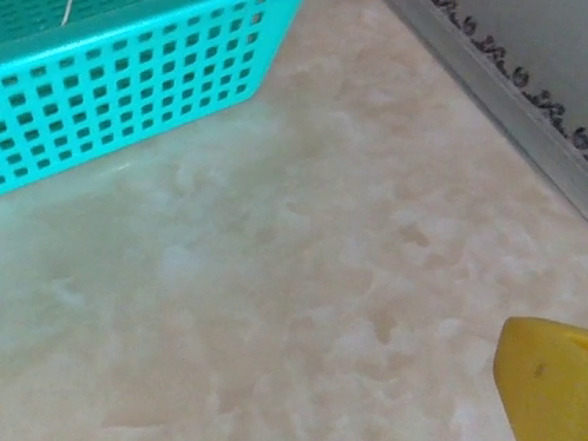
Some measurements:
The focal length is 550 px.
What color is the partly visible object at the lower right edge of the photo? Yellow
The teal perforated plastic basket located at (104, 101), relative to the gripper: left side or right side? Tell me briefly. For the teal perforated plastic basket located at (104, 101), it's left.
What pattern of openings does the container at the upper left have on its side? Its side has a grid of small, roughly square holes.
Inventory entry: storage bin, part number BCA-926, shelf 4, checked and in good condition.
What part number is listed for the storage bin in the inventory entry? BCA-926
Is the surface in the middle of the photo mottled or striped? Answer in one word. Mottled
